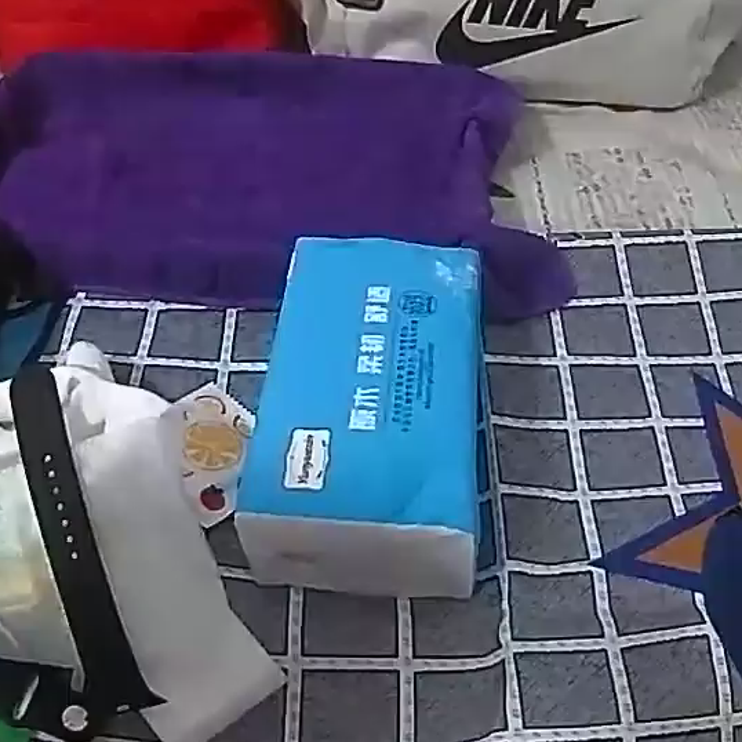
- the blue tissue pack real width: 0.09 meters.
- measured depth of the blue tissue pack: 0.30 meters.
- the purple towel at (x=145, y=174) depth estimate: 0.53 meters.
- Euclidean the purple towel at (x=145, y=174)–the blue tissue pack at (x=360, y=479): 0.30 meters.
